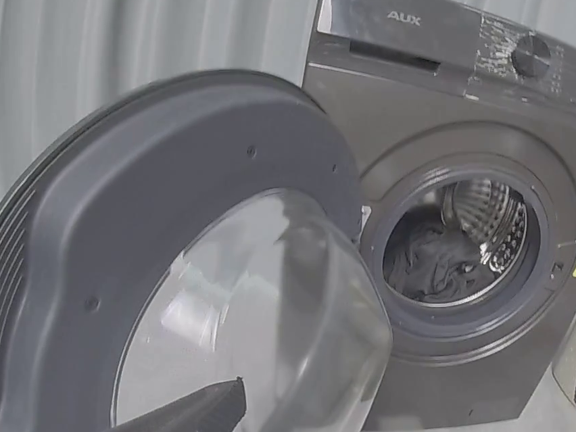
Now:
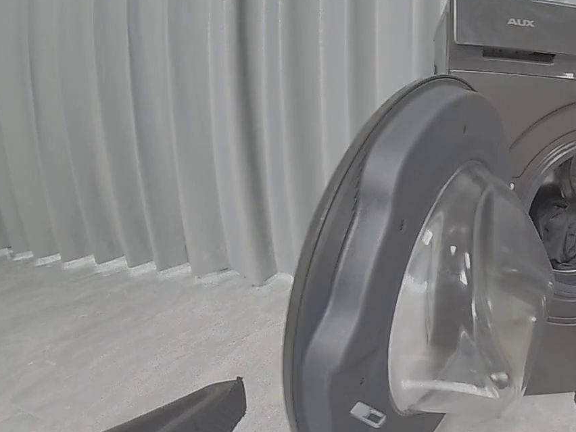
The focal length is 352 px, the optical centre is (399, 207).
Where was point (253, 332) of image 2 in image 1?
hidden
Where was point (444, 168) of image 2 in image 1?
[204, 204]
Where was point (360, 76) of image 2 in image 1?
[241, 56]
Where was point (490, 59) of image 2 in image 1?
[359, 56]
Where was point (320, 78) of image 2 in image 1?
[197, 52]
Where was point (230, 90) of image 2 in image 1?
[96, 53]
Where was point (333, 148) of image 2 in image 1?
hidden
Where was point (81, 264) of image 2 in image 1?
out of view
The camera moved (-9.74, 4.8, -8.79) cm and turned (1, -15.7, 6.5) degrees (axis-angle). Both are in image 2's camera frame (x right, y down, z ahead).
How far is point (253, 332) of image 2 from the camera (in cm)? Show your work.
In image 1: hidden, so can't triangulate
Depth by eye ≈ 98.3 cm
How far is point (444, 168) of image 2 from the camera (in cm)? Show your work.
In image 1: (204, 204)
Lens distortion: too large to triangulate
Depth by eye ≈ 29.8 cm
